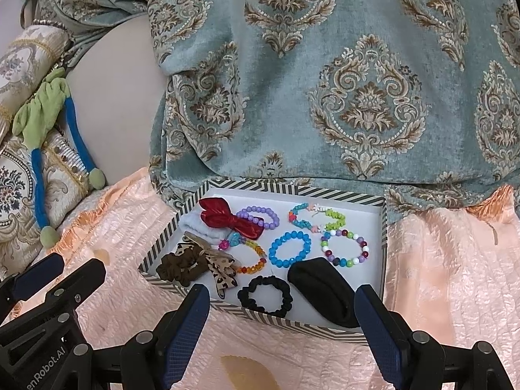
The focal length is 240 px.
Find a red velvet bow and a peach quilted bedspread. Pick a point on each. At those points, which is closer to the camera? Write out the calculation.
Red velvet bow: at (229, 216), depth ≈ 36.0 cm
Peach quilted bedspread: at (451, 261), depth ≈ 27.9 cm
Comparison: 27.9 < 36.0
Closer to the camera: peach quilted bedspread
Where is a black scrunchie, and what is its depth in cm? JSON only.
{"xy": [265, 294], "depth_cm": 29.9}
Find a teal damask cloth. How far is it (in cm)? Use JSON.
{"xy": [354, 66], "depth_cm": 34.1}
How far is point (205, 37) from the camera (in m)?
0.356
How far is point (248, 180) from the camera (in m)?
0.457
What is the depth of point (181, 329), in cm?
7.6
